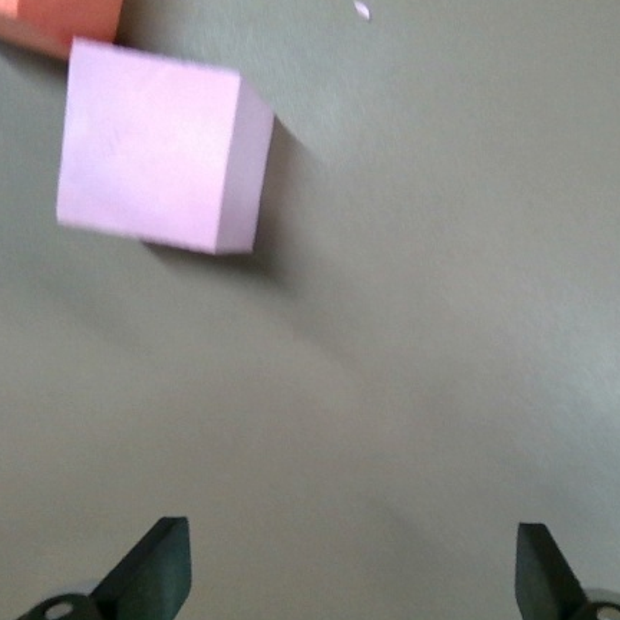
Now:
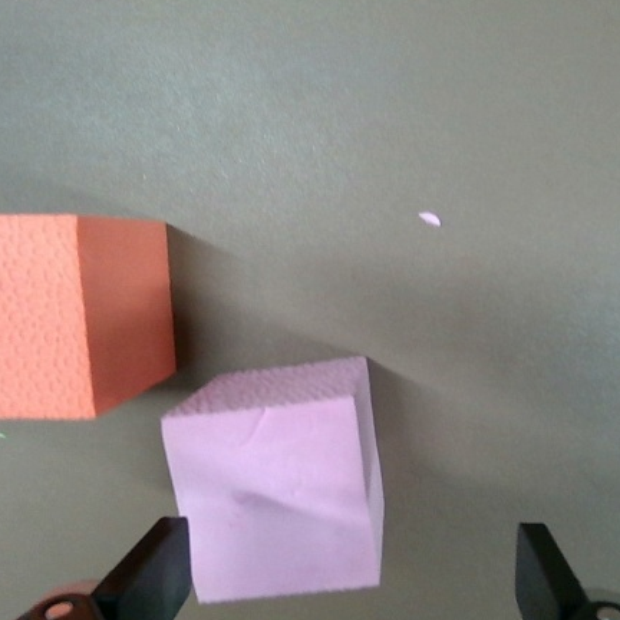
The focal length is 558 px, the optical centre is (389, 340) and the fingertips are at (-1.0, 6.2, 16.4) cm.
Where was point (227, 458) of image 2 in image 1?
[120, 97]
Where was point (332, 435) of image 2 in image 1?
[213, 103]
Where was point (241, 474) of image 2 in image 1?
[127, 114]
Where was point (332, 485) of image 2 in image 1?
[200, 146]
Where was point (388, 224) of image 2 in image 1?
[326, 3]
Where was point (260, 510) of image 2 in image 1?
[133, 153]
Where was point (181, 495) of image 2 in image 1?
[71, 118]
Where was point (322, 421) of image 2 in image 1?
[208, 87]
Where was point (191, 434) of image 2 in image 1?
[97, 65]
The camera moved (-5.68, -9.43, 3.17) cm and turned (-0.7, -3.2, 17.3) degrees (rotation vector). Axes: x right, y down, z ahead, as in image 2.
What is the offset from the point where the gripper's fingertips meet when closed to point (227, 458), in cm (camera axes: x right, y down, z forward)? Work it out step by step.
Same point in image 1: (120, 97)
Lens distortion: small
With the camera's turn undone = (120, 97) rotated by (0.7, 3.2, -17.3) degrees = (97, 180)
Parallax in y = 180 − 458 = -278 px
Pixels from centre = 180 − 340 = -160 px
Depth = (focal length × move down − pixels from centre × move ahead) / parallax = (558 × (-9.43) − (-160) × 3.17) / (-278) = (-5261.94 − (-507.2)) / (-278) = -4754.74 / (-278) = 17.1 cm
Right of the camera = (x − centre x) × depth / focal length = (227 − 389) × 17.1 / 558 = -5.0 cm
Down from the camera = (y − centre y) × depth / focal length = (458 − 340) × 17.1 / 558 = 3.6 cm
Offset = (right, down, depth) − fingertips = (-5.0, 3.6, 17.1) − (-1.0, 6.2, 16.4) = (-4.0, -2.6, 0.7) cm
Between the fingers? no
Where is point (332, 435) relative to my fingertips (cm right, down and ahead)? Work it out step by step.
Same point in image 1: (213, 103)
Lens distortion: small
With the camera's turn undone = (213, 103) rotated by (0.7, 3.2, -17.3) degrees = (183, 157)
Parallax in y = 157 − 435 = -278 px
Pixels from centre = 157 − 340 = -183 px
Depth = (focal length × move down − pixels from centre × move ahead) / parallax = (558 × (-9.43) − (-183) × 3.17) / (-278) = (-5261.94 − (-580.11)) / (-278) = -4681.83 / (-278) = 16.8 cm
Right of the camera = (x − centre x) × depth / focal length = (332 − 389) × 16.8 / 558 = -1.7 cm
Down from the camera = (y − centre y) × depth / focal length = (435 − 340) × 16.8 / 558 = 2.9 cm
Offset = (right, down, depth) − fingertips = (-1.7, 2.9, 16.8) − (-1.0, 6.2, 16.4) = (-0.7, -3.3, 0.4) cm
Between the fingers? no
